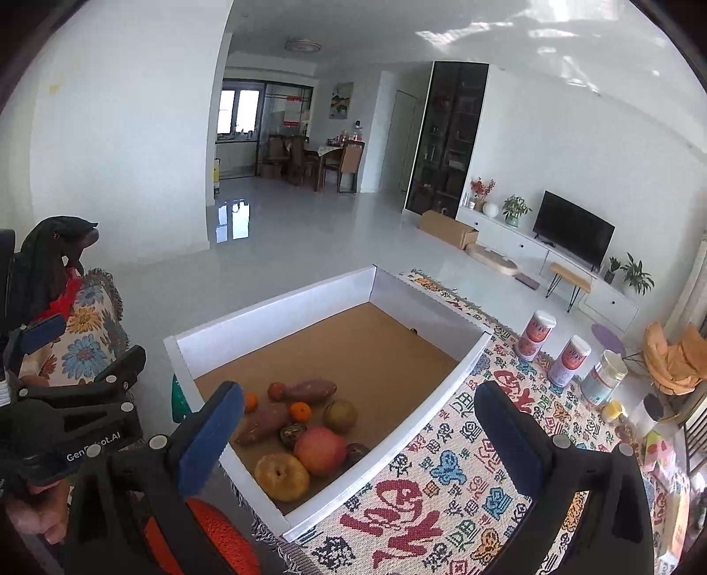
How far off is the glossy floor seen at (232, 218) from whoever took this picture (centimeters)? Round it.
256 cm.
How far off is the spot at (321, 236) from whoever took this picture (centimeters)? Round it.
245 cm.
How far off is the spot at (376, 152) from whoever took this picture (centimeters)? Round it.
413 cm.
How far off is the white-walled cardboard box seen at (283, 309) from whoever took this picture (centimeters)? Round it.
48 cm.
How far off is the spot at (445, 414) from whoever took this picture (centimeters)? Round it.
43 cm.
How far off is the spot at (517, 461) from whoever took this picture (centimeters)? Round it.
7 cm.
